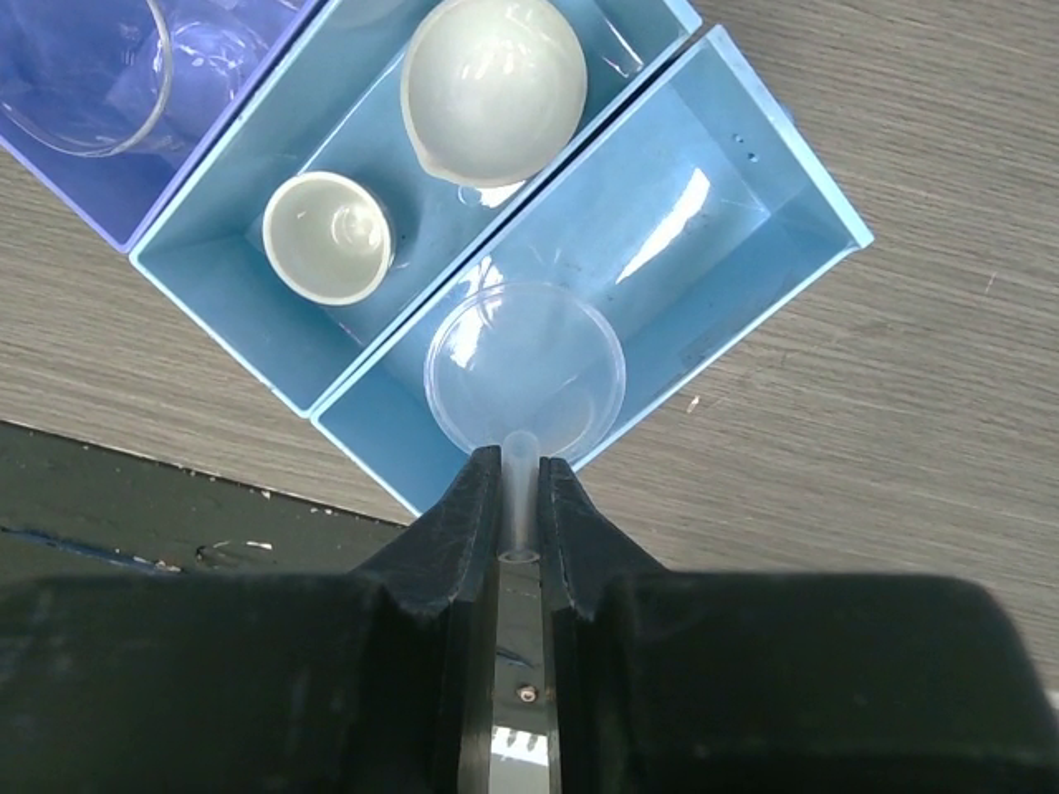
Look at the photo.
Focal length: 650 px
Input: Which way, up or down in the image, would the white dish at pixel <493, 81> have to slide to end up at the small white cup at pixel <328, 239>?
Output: down
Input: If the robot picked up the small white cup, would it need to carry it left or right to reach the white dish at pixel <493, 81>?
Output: right
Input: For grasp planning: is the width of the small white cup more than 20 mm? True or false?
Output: true
